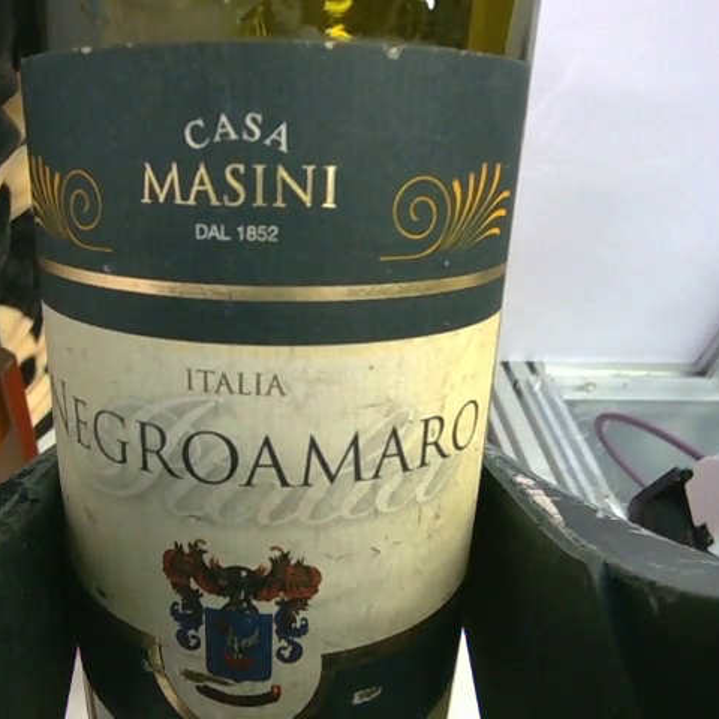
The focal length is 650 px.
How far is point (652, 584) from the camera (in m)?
0.06
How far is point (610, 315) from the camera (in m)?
0.69
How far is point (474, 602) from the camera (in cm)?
11.8
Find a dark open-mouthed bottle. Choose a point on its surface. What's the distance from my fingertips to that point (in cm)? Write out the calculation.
Where the fingertips would meet: pixel (273, 442), depth ≈ 14.9 cm
Dark open-mouthed bottle: pixel (274, 138), depth ≈ 6.9 cm
Forward = object depth - fingertip depth = 6.9 - 14.9 = -8.0 cm
Right of the fingertips ≈ 0.1 cm
Down from the fingertips ≈ -4.2 cm
Straight-line distance = sqrt(forward^2 + right^2 + down^2) = sqrt((-8.0)^2 + 0.1^2 + (-4.2)^2) = 9.0 cm
